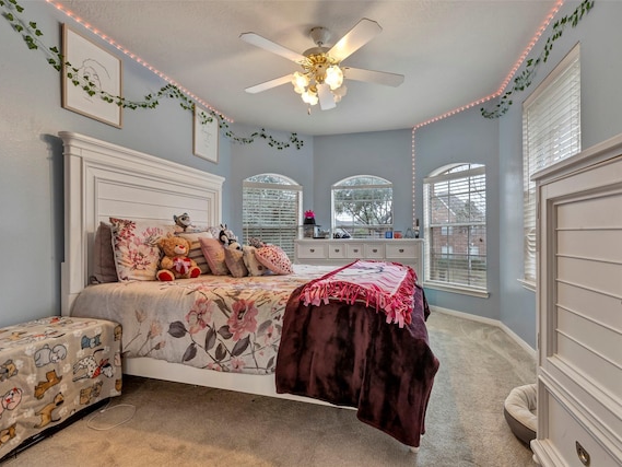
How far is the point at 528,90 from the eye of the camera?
2.64m

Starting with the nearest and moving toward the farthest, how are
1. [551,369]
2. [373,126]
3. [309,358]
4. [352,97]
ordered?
1. [551,369]
2. [309,358]
3. [352,97]
4. [373,126]

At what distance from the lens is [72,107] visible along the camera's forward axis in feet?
7.52

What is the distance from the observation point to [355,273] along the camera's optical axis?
206 cm

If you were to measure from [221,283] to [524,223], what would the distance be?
2.78 meters

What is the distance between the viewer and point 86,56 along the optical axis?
2381mm

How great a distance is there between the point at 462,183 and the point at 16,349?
4233 mm

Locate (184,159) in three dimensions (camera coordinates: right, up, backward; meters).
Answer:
(-1.39, 0.82, -3.42)

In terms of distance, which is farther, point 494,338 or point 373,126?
point 373,126

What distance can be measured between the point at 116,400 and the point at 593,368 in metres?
2.48

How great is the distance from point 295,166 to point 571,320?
13.4 ft

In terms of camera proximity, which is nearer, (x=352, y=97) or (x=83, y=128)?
(x=83, y=128)

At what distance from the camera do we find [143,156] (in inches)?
107

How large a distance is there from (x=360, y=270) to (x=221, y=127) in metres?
2.89

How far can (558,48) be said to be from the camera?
213cm

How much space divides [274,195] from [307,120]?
1.18 metres

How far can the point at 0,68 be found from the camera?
1.91 meters

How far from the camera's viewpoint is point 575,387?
3.16 feet

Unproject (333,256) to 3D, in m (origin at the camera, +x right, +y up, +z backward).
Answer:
(0.33, -0.33, -4.29)

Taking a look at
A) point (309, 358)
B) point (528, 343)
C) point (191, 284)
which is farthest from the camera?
point (528, 343)

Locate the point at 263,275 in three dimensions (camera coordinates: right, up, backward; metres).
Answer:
(-0.38, -0.34, -2.48)

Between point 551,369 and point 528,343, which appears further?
point 528,343

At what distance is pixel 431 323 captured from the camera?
3.56 meters
